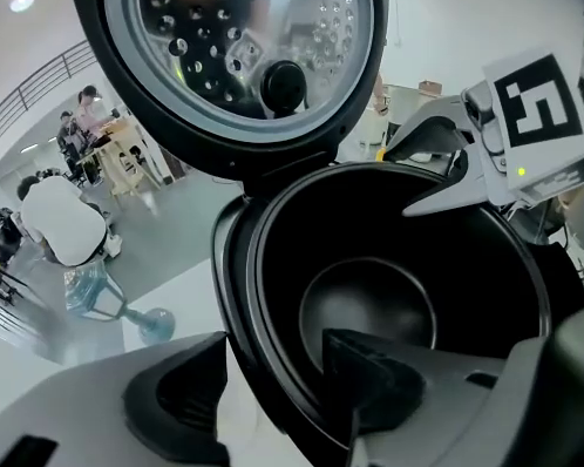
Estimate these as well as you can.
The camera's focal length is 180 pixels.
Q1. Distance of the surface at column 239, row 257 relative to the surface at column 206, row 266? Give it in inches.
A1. 10.1in

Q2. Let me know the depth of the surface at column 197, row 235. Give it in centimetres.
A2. 118.6cm

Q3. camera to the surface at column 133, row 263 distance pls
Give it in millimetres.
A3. 1019mm

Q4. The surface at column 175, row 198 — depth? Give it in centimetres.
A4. 152.5cm

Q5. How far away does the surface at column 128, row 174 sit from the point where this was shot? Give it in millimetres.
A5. 1510mm

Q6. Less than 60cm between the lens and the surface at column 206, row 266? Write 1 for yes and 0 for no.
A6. 1

